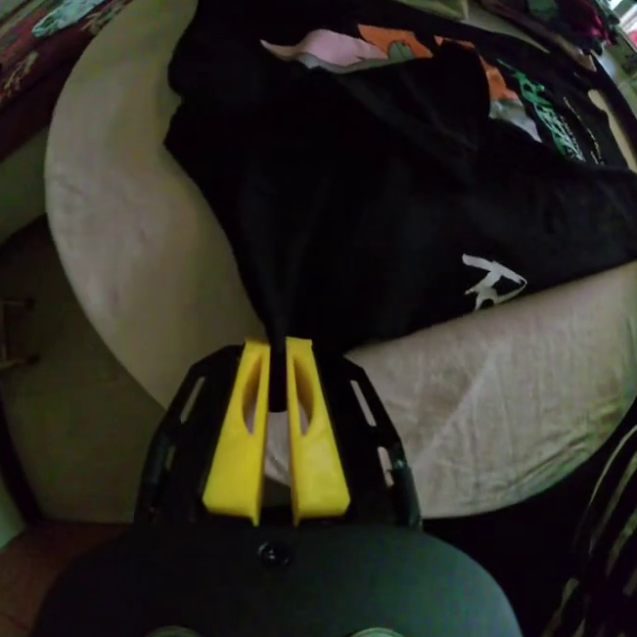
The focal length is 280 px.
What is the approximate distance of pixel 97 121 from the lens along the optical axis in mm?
167

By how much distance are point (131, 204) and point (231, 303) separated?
11.4cm

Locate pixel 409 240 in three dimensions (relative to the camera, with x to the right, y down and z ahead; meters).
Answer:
(0.061, -0.052, 0.177)

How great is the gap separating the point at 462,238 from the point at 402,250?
0.173 ft

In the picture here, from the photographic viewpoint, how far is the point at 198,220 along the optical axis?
173mm

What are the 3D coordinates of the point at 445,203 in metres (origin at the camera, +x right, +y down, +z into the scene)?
(0.094, -0.084, 0.183)

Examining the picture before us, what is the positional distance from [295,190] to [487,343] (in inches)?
6.84

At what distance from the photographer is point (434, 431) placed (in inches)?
7.12

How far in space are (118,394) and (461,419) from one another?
111.1 cm

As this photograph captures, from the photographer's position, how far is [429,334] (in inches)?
7.31

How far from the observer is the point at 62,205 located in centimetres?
16.1

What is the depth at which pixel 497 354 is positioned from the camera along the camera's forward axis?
0.618 ft

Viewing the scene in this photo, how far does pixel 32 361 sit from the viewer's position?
2.566 feet

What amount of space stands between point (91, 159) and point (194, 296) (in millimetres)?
170

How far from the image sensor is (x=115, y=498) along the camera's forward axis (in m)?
0.808

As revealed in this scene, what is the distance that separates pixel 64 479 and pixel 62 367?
558mm

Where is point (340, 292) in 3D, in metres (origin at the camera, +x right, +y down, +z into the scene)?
(0.013, -0.017, 0.172)

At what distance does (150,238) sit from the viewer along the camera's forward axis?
0.555ft
